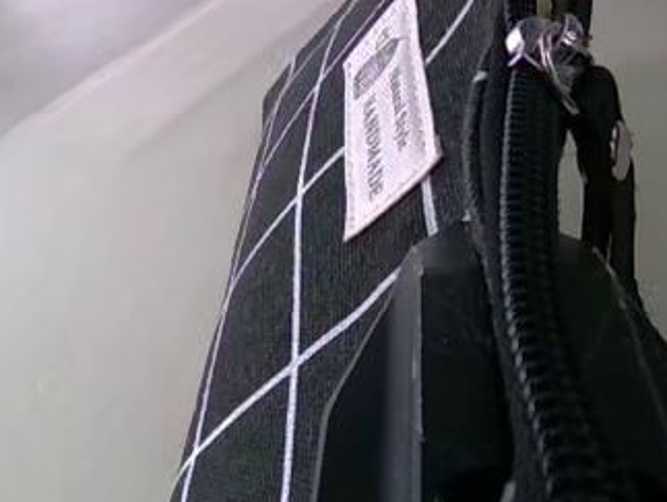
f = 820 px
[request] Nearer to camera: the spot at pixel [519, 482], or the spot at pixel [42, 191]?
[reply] The spot at pixel [519, 482], I think.
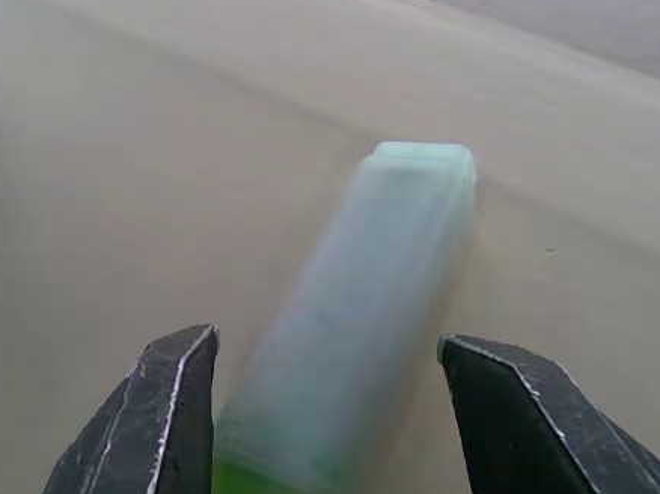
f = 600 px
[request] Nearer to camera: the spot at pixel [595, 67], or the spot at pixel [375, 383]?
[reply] The spot at pixel [375, 383], I think.
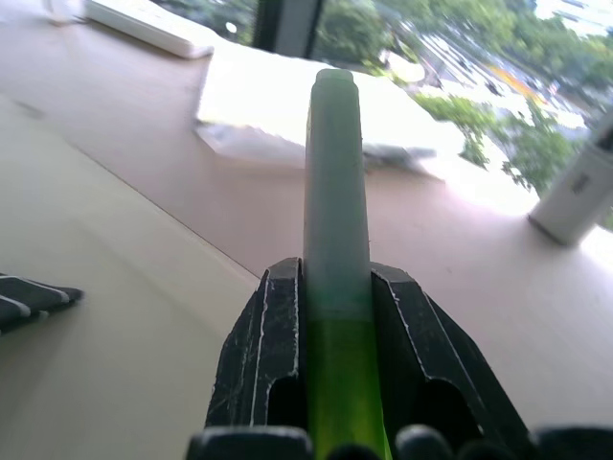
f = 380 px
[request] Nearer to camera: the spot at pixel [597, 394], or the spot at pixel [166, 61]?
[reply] The spot at pixel [597, 394], I think.
